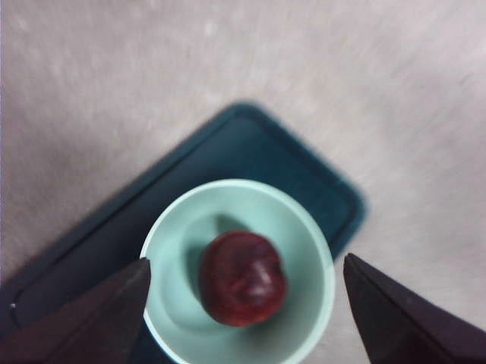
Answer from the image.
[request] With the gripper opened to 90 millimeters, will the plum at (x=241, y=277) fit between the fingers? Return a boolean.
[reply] true
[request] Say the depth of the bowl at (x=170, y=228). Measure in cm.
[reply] About 23.6 centimeters from the camera.
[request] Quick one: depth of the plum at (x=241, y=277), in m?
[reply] Approximately 0.213 meters.
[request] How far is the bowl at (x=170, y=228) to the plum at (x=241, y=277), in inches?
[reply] Approximately 2.4 inches.
